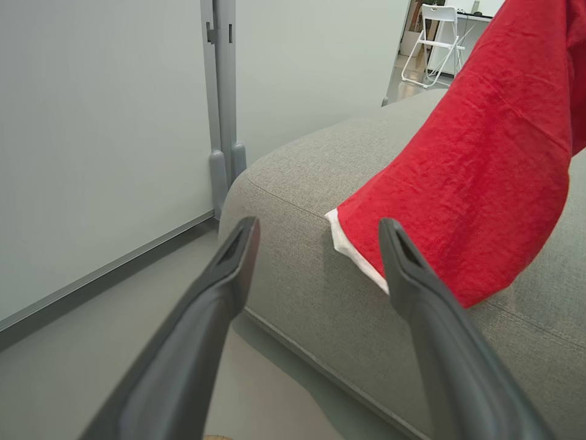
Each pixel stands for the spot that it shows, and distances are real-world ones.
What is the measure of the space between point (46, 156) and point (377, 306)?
0.515 metres

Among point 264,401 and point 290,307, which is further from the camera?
point 264,401

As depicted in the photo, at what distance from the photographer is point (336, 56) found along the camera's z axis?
92.6cm

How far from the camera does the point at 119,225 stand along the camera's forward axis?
596 millimetres

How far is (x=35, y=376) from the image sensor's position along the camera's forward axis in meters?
0.495

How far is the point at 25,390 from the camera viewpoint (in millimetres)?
476

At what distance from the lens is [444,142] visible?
236 millimetres

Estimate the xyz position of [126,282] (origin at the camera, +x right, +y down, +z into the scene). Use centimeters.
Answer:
(-36.1, 13.6, 66.7)

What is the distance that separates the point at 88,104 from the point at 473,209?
54.7cm

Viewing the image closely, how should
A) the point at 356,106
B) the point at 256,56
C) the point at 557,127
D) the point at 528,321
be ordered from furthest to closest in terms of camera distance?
the point at 356,106, the point at 256,56, the point at 528,321, the point at 557,127

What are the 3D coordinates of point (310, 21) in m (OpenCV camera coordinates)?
(0.047, -0.533, 0.768)

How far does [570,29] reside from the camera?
7.16 inches

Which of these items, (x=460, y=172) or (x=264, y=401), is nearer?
(x=460, y=172)

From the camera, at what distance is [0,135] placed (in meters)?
0.396

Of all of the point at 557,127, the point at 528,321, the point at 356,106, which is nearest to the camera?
the point at 557,127

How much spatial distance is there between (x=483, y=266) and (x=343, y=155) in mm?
268

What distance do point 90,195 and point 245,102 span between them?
15.24 inches

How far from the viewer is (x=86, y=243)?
557mm

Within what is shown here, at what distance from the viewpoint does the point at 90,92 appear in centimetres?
46.0

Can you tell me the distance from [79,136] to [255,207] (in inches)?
12.31

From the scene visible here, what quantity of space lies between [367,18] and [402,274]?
3.832 feet

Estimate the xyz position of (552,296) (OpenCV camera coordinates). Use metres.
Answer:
(0.252, 0.075, 0.269)
